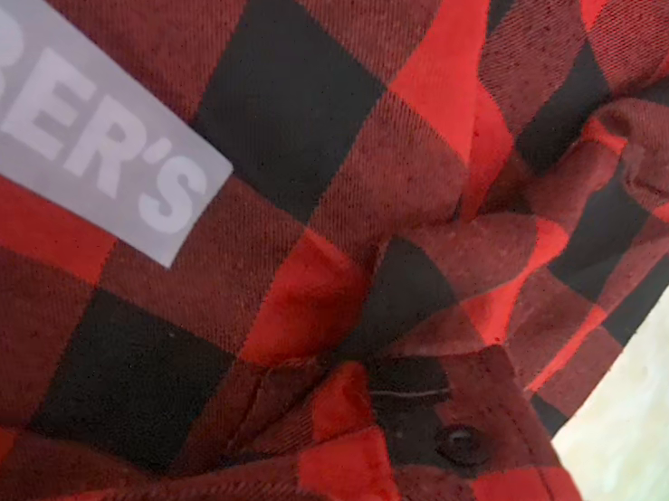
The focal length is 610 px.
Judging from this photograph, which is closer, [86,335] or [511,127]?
[86,335]

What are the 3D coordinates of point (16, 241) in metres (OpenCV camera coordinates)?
(-0.062, -0.001, 0.117)

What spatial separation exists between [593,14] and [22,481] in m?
0.208

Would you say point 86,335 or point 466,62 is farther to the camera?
point 466,62

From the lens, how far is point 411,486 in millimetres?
120

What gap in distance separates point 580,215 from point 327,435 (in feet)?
0.364

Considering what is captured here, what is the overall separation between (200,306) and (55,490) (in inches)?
2.12

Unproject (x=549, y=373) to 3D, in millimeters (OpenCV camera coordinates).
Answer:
(86, 48, 244)

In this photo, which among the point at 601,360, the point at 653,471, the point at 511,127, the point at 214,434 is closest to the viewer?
the point at 214,434

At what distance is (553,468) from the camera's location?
0.129m

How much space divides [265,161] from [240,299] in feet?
0.106

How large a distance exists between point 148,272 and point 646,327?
0.864 feet

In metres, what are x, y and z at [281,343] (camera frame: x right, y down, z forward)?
(-0.015, 0.024, 0.161)

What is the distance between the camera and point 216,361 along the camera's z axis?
0.501 ft

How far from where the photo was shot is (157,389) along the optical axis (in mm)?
146

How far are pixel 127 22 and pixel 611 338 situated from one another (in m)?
0.227

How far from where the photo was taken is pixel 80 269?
12.7 centimetres

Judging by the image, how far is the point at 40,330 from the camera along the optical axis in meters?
0.125

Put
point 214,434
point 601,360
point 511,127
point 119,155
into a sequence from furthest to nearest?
point 601,360
point 511,127
point 214,434
point 119,155

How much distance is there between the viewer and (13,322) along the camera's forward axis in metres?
0.120

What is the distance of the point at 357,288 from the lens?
0.166 metres

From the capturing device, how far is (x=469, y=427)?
0.138m
